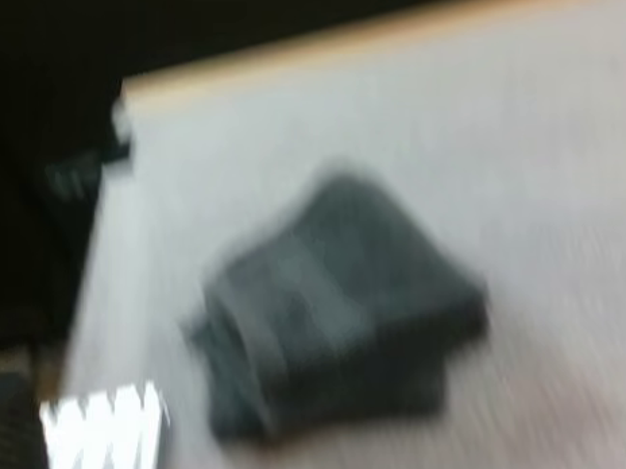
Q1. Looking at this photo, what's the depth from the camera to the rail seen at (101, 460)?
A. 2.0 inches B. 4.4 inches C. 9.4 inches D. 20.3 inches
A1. D

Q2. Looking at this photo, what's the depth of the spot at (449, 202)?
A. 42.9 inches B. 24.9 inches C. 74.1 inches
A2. B

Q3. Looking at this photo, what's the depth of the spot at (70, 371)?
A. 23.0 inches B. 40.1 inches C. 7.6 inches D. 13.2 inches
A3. A

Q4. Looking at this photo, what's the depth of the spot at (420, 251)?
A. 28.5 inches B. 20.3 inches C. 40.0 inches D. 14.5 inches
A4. B

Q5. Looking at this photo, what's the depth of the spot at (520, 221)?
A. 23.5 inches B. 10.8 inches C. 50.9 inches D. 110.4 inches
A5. A

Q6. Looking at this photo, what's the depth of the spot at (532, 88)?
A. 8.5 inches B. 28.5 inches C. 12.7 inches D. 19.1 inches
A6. B

